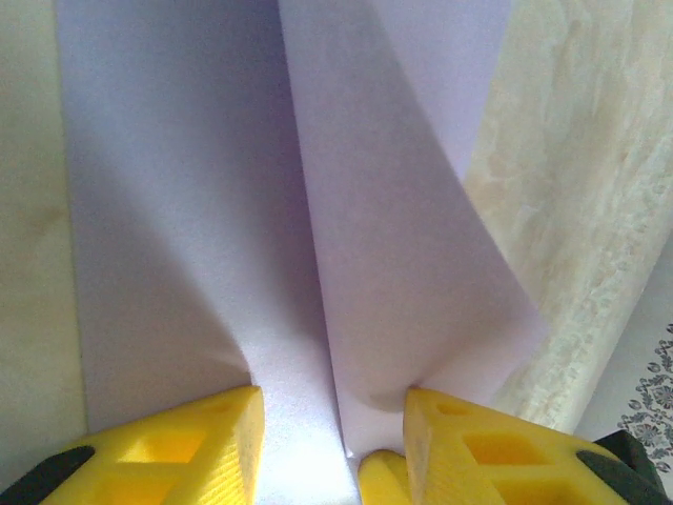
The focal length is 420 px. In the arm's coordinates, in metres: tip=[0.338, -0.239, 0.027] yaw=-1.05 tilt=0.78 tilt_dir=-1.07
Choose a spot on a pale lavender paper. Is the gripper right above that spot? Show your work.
Pale lavender paper: pixel (428, 309)
Going straight down, the gripper lands at: (298, 379)
Offset right in the image ≈ 0.028 m
Offset up in the image ≈ 0.016 m
Image right, in the arm's axes = (cos(yaw), sin(yaw)) = (cos(-1.05), sin(-1.05)) = (0.498, -0.867)
Image up, in the arm's axes = (-sin(yaw), cos(yaw)) = (0.867, 0.498)
Move = offset right * image right + offset up * image up = 0.028 * (0.498, -0.867) + 0.016 * (0.867, 0.498) = (0.028, -0.016) m
Target = tip + move = (0.338, -0.239) + (0.028, -0.016) = (0.366, -0.255) m
Length of the move = sqrt(0.028^2 + (-0.016)^2) = 0.032 m
Lined up (within 0.02 m)? 0.032 >= 0.02, so no
